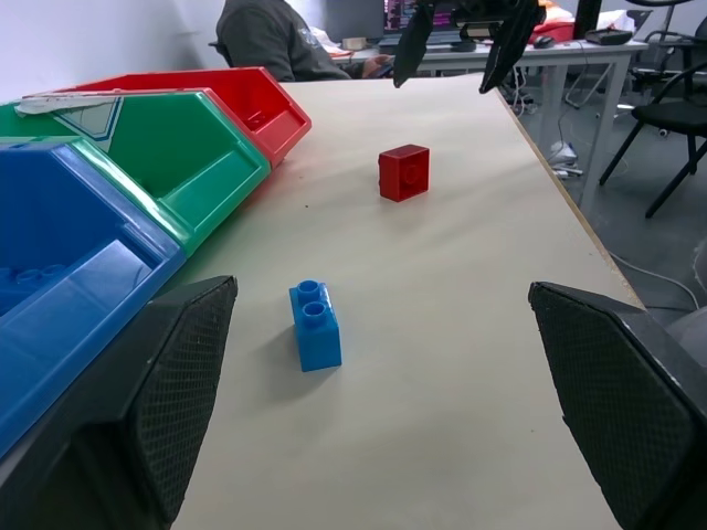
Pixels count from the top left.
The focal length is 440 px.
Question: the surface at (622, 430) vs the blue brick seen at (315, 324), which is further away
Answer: the blue brick seen at (315, 324)

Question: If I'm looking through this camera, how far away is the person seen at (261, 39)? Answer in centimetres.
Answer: 103.5 centimetres

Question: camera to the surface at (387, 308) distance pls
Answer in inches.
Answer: 8.1 inches

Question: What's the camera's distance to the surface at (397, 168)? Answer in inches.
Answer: 11.8 inches

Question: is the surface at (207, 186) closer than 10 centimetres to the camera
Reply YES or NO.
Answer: NO

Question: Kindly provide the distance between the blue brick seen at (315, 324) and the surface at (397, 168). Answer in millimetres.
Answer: 165 millimetres

